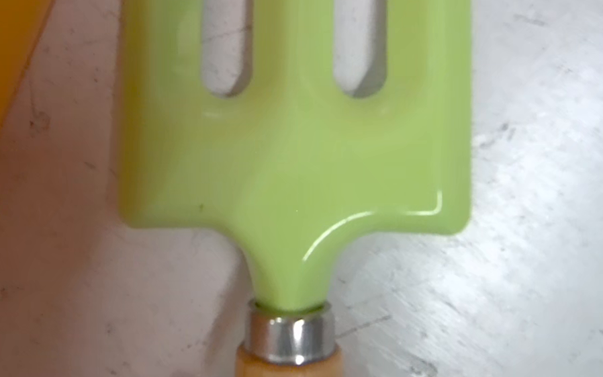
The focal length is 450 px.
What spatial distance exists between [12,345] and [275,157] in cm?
7.8

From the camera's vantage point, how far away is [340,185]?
86 millimetres

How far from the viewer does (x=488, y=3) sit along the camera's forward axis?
0.310 ft

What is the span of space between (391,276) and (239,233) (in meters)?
0.036

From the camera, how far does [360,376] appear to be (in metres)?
0.103

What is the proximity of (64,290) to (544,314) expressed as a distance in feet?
0.354

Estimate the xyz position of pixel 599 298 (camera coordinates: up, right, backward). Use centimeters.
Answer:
(-2.2, 6.4, -10.0)

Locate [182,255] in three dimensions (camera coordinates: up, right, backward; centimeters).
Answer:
(-1.4, -2.7, -10.1)

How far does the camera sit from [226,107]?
8.8cm

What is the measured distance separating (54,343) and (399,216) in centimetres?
8.4

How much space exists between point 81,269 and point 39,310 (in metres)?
0.014

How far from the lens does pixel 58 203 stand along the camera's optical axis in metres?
0.100

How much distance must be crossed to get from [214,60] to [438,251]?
62mm

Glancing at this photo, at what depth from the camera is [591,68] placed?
9.5 centimetres

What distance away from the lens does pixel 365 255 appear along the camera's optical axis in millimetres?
100

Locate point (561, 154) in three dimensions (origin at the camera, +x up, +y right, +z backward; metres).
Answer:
(0.007, 0.054, -0.097)

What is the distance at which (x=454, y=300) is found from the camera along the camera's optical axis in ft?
0.330

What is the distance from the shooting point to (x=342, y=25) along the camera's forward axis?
9.6cm
